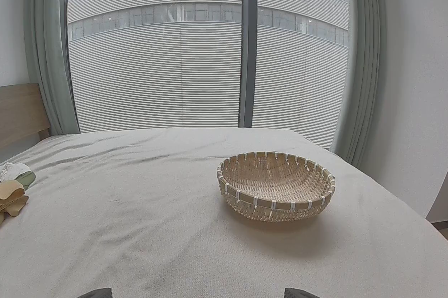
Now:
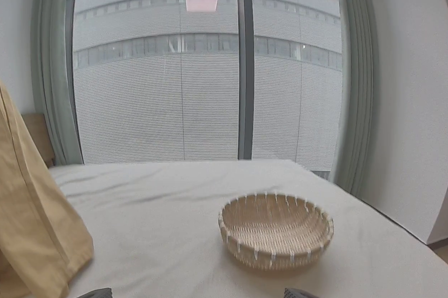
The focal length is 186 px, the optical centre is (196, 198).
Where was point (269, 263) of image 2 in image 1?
[269, 213]
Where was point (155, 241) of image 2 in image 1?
[152, 197]
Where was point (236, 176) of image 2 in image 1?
[236, 140]
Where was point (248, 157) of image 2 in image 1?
[249, 126]
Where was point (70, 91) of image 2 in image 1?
[66, 62]
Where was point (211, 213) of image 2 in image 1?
[210, 171]
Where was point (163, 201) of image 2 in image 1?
[160, 163]
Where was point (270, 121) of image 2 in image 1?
[271, 93]
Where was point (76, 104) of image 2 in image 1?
[73, 75]
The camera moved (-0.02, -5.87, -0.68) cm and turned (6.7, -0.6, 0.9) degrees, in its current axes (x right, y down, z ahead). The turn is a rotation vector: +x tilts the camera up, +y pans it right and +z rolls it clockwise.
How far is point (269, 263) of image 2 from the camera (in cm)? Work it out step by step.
In image 1: (269, 213)
Lens distortion: too large to triangulate
Estimated depth ≈ 31.4 cm
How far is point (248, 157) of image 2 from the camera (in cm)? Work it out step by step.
In image 1: (249, 126)
Lens distortion: small
With the camera's turn undone = (249, 126) rotated by (-6.7, 0.6, -0.9) degrees = (248, 149)
Parallax in y = 149 − 157 = -8 px, too small to triangulate
Estimated depth ≈ 139.3 cm
